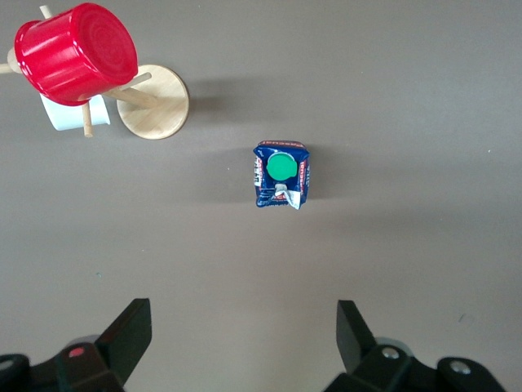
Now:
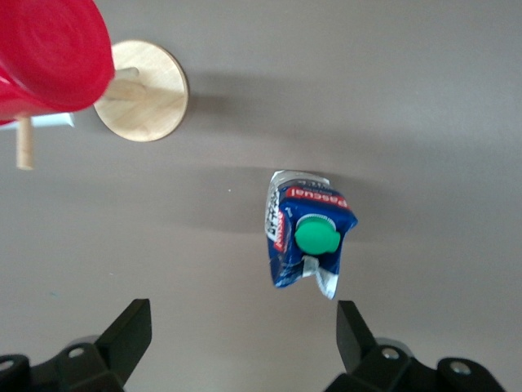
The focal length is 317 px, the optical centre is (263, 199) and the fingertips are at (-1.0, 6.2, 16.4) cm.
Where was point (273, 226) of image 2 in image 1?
[257, 175]
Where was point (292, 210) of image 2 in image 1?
[263, 151]
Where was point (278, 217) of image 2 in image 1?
[258, 167]
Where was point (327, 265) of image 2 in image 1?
[292, 187]
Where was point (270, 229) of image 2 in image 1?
[255, 179]
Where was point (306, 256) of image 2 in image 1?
[277, 184]
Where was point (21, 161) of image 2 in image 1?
[85, 131]
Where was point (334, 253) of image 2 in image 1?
[295, 177]
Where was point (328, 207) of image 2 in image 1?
[288, 148]
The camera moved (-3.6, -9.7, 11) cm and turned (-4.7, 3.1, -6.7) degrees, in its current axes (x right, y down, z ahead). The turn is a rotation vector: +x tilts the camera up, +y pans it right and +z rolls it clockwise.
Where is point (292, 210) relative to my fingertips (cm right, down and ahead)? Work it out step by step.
In image 1: (263, 151)
Lens distortion: small
With the camera's turn undone = (263, 151) rotated by (4.7, -3.1, 6.7) degrees = (253, 123)
Disparity in y = 123 - 210 = -87 px
Pixels from centre = 123 - 199 = -76 px
Depth = (focal length * move down - pixels from centre * move ahead) / disparity = (317 * (-9.7) - (-76) * 11) / (-87) = (-3074.9 - (-836)) / (-87) = -2238.9 / (-87) = 25.7 cm
Right of the camera = (x - centre x) * depth / focal length = (292 - 263) * 25.7 / 317 = 2.4 cm
Down from the camera = (y - centre y) * depth / focal length = (210 - 199) * 25.7 / 317 = 0.9 cm
Offset = (right, down, depth) - fingertips = (2.4, 0.9, 25.7) - (-1.0, 6.2, 16.4) = (3.4, -5.3, 9.3) cm
Between the fingers? no
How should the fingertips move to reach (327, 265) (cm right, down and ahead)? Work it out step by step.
In image 1: (292, 187)
Lens distortion: small
With the camera's turn undone = (292, 187) rotated by (4.7, -3.1, 6.7) degrees = (278, 163)
Disparity in y = 163 - 265 = -102 px
Pixels from centre = 163 - 199 = -36 px
Depth = (focal length * move down - pixels from centre * move ahead) / disparity = (317 * (-9.7) - (-36) * 11) / (-102) = (-3074.9 - (-396)) / (-102) = -2678.9 / (-102) = 26.3 cm
Right of the camera = (x - centre x) * depth / focal length = (327 - 263) * 26.3 / 317 = 5.3 cm
Down from the camera = (y - centre y) * depth / focal length = (265 - 199) * 26.3 / 317 = 5.5 cm
Offset = (right, down, depth) - fingertips = (5.3, 5.5, 26.3) - (-1.0, 6.2, 16.4) = (6.3, -0.7, 9.9) cm
Between the fingers? no
